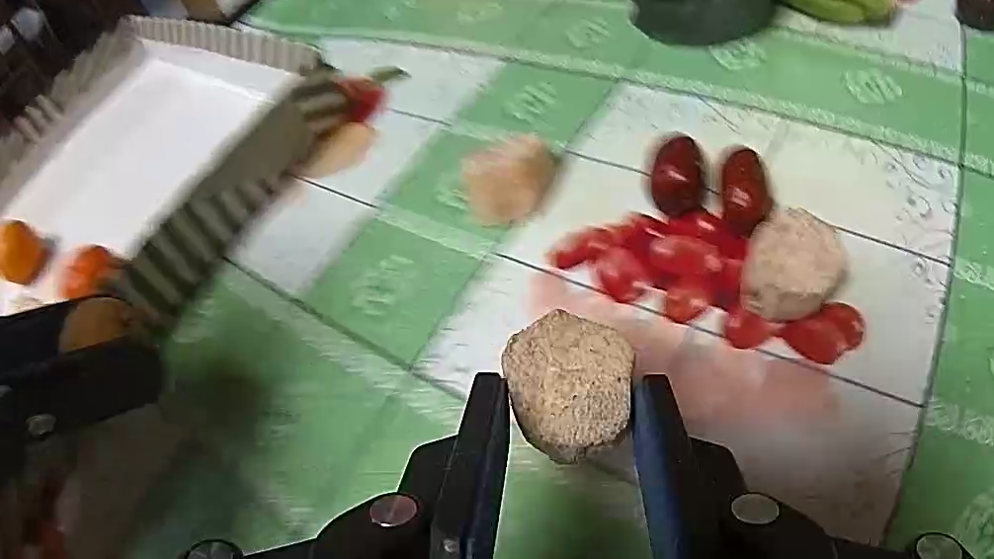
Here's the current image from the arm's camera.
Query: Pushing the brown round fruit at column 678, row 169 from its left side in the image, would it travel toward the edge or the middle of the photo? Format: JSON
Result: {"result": "the edge"}
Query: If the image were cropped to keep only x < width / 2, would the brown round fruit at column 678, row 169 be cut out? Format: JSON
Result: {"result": "yes"}
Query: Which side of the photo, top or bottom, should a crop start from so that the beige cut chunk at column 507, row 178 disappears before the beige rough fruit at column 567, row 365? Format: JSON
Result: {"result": "top"}
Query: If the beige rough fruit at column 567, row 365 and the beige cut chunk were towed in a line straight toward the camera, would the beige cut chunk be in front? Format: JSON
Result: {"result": "no"}
